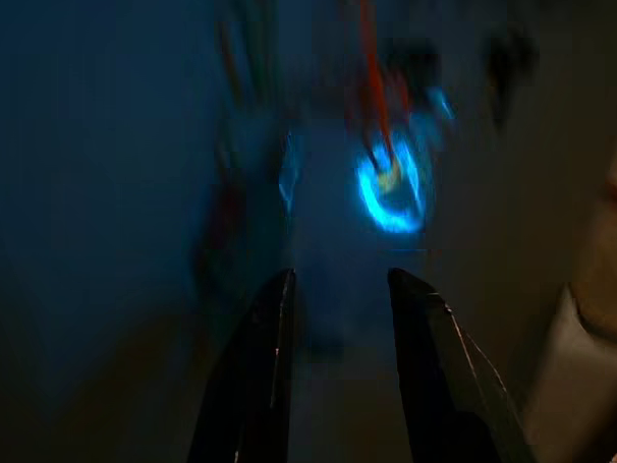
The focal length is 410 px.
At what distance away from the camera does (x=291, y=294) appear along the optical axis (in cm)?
10.3

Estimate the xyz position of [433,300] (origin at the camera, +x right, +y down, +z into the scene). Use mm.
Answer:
(27, 15, 89)

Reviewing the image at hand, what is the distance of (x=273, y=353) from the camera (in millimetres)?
79

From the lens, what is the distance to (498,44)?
0.22 metres

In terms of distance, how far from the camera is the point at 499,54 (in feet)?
0.74

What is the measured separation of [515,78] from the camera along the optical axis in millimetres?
242

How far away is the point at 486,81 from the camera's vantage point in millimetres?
224

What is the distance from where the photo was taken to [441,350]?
0.08 meters

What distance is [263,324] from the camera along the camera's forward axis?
86 millimetres

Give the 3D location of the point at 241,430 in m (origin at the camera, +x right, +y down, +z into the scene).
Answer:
(-0.011, 0.033, 0.066)

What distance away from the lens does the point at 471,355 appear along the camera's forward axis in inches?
2.96
